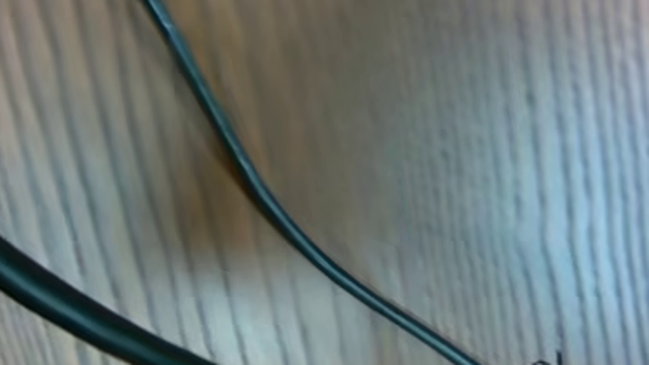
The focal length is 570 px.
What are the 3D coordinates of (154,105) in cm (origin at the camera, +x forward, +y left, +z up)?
(16.6, 5.1, 2.3)

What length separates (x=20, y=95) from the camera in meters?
0.161

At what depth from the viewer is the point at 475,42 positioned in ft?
0.581

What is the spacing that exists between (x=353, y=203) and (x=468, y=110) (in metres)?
0.045

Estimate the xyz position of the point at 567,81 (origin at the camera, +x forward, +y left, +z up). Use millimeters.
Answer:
(182, -75, 31)

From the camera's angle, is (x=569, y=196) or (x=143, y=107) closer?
(x=143, y=107)

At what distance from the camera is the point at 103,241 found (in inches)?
6.68

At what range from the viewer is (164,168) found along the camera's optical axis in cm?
16.9

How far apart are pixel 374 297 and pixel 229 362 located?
0.052 metres

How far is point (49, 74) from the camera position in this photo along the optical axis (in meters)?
0.161

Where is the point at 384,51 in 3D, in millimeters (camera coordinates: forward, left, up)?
(174, -18, 39)

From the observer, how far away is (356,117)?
0.175 meters

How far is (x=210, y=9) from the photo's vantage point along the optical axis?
0.542 ft

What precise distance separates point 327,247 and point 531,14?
0.307 ft

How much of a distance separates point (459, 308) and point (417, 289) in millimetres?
16

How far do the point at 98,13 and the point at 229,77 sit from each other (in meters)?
0.041

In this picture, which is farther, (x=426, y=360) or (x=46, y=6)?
(x=426, y=360)

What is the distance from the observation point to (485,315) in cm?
19.0

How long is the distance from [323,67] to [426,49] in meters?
0.031

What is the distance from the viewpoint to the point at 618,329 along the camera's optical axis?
0.197 m
